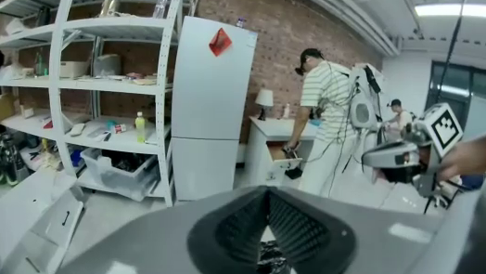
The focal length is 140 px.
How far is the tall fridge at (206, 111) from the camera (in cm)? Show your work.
Real span ≈ 52.8 cm
Edge pixels: (172, 106), (242, 118)
Apparent span = √((242 - 172)² + (118 - 106)²) = 71 px
Distance = focal length · real span / apparent span = 140 · 52.8 / 71 = 104.1 cm
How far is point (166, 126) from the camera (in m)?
1.237
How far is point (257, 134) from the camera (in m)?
1.524
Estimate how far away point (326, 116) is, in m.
0.960
